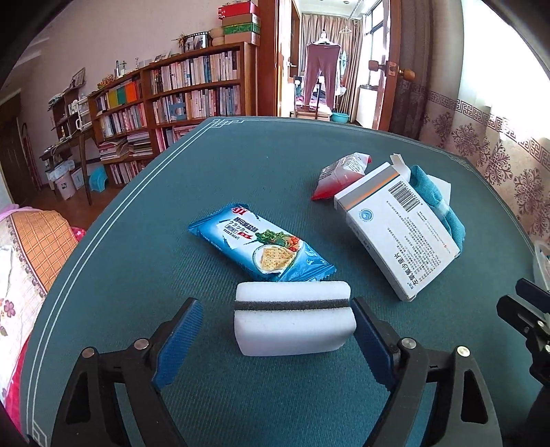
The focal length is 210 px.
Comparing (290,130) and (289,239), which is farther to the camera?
(290,130)

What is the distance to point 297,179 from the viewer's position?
259mm

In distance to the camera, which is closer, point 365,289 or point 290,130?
point 365,289

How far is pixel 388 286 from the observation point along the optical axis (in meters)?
0.155

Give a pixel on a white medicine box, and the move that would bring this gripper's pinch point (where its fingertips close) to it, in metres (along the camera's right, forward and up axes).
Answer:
(399, 230), offset (0.093, 0.012, 0.043)

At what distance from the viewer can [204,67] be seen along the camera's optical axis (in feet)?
3.188

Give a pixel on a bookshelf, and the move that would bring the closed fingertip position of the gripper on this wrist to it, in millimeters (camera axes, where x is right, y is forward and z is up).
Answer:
(179, 100), offset (-692, 1007, 1040)

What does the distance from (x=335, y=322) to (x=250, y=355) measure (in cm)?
5.8

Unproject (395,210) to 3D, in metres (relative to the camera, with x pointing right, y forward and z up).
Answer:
(0.093, 0.147, 0.025)

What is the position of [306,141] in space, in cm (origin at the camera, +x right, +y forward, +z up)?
(5.4, 35.3, 18.4)

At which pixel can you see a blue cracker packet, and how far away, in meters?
(261, 246), 0.154 meters

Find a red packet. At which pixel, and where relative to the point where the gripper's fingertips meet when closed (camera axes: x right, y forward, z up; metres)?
(339, 174), offset (0.063, 0.071, 0.104)

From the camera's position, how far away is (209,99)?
1131 mm

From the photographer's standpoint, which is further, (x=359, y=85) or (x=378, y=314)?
(x=359, y=85)

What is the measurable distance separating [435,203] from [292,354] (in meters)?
0.175

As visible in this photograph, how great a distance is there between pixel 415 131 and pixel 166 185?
3.443 ft

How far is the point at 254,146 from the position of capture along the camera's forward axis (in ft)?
1.093

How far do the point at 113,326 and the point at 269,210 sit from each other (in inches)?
7.24

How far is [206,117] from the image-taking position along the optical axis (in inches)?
48.10

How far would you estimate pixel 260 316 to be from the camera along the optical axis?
92mm

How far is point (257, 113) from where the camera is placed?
1295 mm
